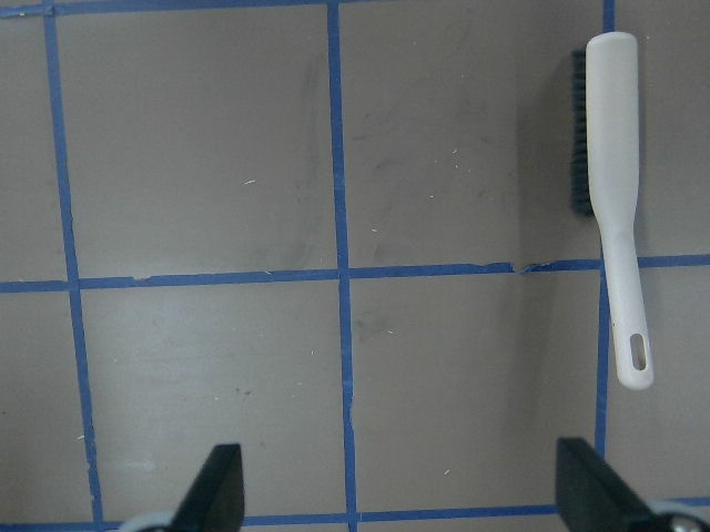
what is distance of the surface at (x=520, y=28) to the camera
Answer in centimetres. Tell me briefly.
Roughly 43.6 centimetres.
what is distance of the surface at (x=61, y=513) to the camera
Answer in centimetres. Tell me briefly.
Roughly 49.6 centimetres.
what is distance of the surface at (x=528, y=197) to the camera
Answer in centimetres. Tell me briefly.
Roughly 45.6 centimetres.
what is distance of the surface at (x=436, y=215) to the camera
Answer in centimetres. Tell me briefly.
Roughly 45.8 centimetres.
